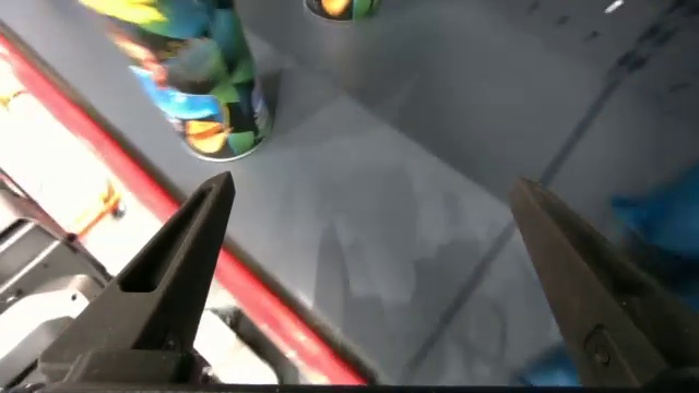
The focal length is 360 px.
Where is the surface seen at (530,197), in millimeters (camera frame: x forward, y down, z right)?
(107, 0, 55)

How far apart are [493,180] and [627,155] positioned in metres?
0.112

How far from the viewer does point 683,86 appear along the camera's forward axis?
0.932 feet

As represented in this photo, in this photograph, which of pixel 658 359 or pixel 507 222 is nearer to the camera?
pixel 658 359

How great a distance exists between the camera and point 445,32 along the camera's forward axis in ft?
1.049

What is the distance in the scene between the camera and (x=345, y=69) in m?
0.297

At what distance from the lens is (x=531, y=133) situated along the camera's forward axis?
277 millimetres

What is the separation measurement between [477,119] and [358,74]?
10.3cm

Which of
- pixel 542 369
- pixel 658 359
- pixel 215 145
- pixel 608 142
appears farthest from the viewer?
pixel 608 142

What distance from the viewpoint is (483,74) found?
300mm

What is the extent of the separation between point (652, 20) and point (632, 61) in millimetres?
34

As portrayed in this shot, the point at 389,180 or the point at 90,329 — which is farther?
the point at 389,180

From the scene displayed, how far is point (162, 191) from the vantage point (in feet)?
0.795

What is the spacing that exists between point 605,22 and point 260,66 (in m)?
0.304

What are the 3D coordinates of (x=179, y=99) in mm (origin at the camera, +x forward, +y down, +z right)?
(196, -53, -93)

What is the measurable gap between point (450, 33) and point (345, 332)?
26.9 centimetres

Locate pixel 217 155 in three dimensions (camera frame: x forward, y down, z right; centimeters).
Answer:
(24.7, -2.8, -9.1)

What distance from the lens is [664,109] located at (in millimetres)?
284

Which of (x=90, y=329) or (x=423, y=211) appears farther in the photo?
(x=423, y=211)

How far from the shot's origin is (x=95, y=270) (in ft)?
1.184

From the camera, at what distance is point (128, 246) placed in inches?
15.24

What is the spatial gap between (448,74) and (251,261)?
217 mm

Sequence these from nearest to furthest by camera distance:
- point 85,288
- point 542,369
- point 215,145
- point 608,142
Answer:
1. point 542,369
2. point 215,145
3. point 608,142
4. point 85,288
